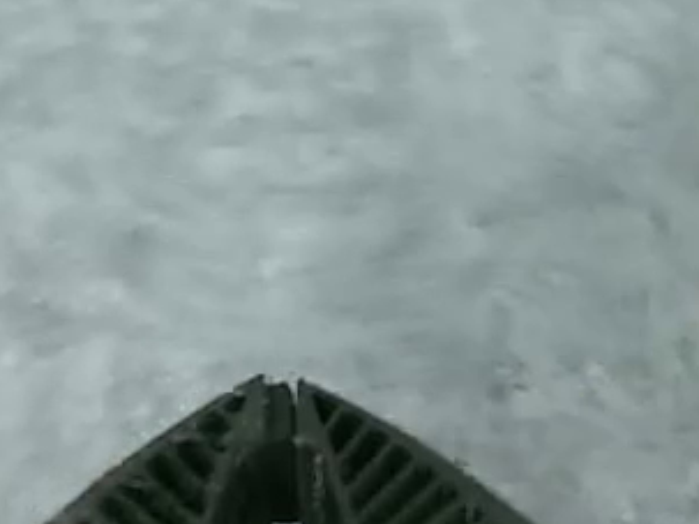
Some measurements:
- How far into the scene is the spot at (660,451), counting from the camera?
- 166 mm
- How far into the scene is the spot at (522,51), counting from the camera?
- 167 mm
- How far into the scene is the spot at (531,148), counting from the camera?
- 166 mm
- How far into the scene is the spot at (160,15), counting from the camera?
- 161 mm
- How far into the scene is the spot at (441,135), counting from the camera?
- 164 mm
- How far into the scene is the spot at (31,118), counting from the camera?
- 158 mm
